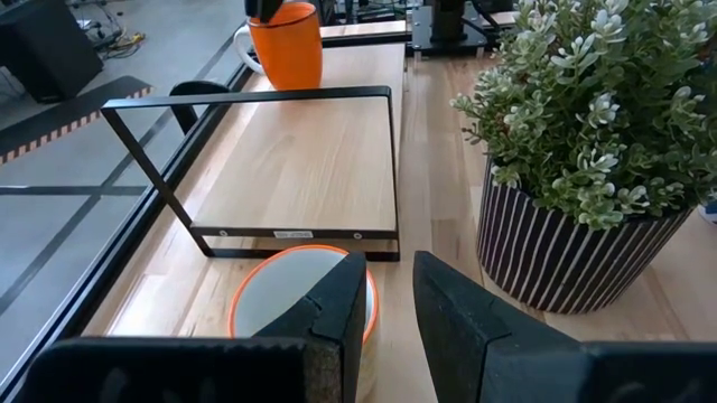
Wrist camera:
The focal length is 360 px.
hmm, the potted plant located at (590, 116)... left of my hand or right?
Right
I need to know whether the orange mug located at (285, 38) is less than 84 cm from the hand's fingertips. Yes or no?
Yes
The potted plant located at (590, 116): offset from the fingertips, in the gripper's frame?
10.4 cm right, 3.5 cm up, 8.6 cm forward
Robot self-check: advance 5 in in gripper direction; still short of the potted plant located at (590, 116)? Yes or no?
No
